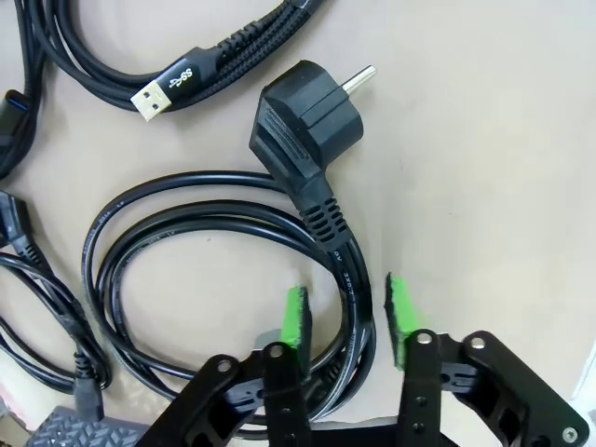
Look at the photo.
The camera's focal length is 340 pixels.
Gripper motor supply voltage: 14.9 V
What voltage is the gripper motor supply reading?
14.9 V
Please report the distance between the lens and the surface at x=129, y=271.
177 millimeters, roughly.
Which of the surface at x=303, y=348 and the surface at x=93, y=178 is at the front, depth-wise?
The surface at x=303, y=348 is closest.
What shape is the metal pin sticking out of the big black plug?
A thin cylinder with a rounded tip
depth from camera for the spot at x=159, y=93
Depth: 115 millimeters.
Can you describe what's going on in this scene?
Several black cables lie bundled in loops on a pale, beige surface, including one with a large power plug and another with a USB connector. A black gripper with green pads on its fingers reaches in from the bottom, with its fingers on either side of part of the power cable.
